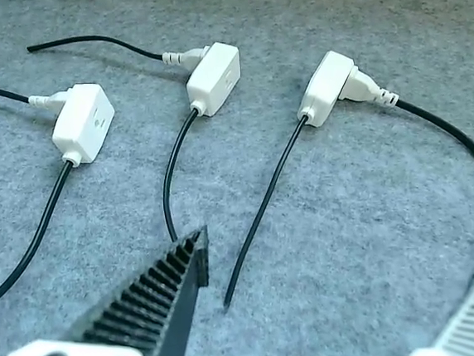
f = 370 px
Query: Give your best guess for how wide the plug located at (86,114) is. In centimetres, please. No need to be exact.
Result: 3 centimetres
